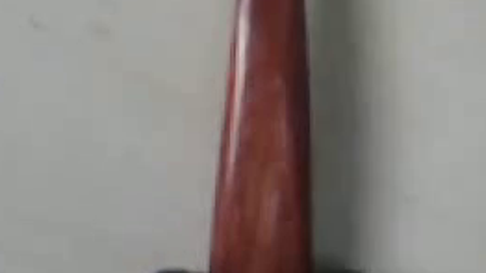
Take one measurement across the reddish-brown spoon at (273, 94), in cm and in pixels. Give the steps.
Physical size ≈ 1.0 cm
Endpoints: (227, 93), (307, 96)
Apparent size = sqrt((307 - 227)^2 + (96 - 93)^2) = 80 px
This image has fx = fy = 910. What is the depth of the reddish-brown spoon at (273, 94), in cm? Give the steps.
Depth = focal length * physical size / apparent size = 910 * 1.0 / 80 = 11.4 cm
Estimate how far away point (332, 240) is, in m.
0.13
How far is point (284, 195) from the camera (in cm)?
11.3
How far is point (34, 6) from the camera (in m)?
0.14
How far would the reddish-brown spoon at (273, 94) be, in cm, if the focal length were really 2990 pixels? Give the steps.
Depth = focal length * physical size / apparent size = 2990 * 1.0 / 80 = 37.4 cm
